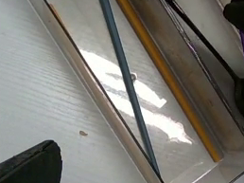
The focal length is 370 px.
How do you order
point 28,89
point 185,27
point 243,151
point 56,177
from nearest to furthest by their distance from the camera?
point 56,177
point 243,151
point 28,89
point 185,27

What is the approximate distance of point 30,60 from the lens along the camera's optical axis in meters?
0.330

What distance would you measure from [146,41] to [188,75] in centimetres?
5.2

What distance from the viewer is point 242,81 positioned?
13.51 inches

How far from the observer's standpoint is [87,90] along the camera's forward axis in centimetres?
33.3

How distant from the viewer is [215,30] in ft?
1.185

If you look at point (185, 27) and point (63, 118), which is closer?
point (63, 118)

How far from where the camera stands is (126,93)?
1.106ft

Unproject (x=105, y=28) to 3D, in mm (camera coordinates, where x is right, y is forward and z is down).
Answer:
(-14, 343, -57)

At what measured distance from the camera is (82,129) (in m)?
0.328

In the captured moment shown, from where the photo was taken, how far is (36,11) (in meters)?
0.336

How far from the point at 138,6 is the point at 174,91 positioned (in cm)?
8.3

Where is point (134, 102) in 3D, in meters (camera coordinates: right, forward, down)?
(0.012, 0.334, 0.010)

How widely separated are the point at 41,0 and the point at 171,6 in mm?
130

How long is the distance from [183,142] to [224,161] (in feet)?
0.144

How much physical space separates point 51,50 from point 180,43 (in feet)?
0.371

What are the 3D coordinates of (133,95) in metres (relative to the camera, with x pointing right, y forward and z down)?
(0.011, 0.335, 0.004)

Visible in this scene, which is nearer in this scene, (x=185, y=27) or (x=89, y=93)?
(x=89, y=93)

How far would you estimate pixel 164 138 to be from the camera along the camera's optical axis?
1.104 feet

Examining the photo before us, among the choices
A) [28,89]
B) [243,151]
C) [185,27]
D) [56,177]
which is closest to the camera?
[56,177]

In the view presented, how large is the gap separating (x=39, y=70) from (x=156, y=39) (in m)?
0.106

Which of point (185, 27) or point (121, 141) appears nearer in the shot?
point (121, 141)

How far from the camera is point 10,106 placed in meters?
0.322
